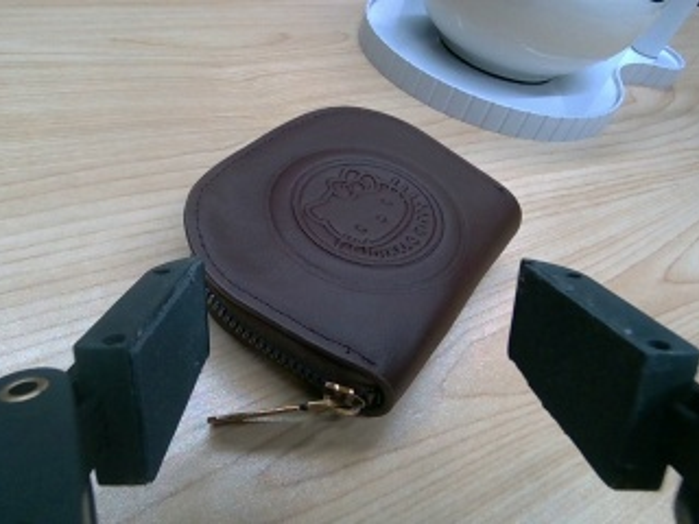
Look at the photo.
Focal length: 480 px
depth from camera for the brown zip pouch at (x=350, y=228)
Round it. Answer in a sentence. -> Its depth is about 0.15 m.
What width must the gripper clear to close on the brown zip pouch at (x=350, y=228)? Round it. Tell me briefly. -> Close to 0.09 m.
